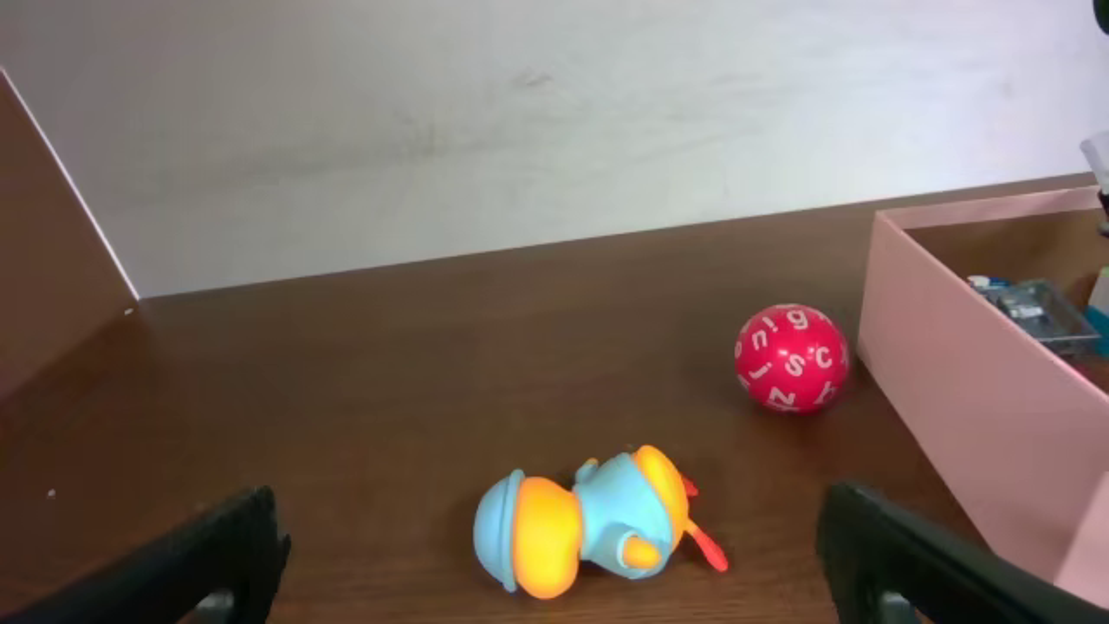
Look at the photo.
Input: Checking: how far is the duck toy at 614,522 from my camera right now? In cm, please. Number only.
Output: 24.9
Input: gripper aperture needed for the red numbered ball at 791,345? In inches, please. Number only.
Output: 2.5
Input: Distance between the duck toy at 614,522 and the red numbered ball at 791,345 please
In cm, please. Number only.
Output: 14.8
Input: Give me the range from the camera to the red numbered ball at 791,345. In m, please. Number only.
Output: 0.318
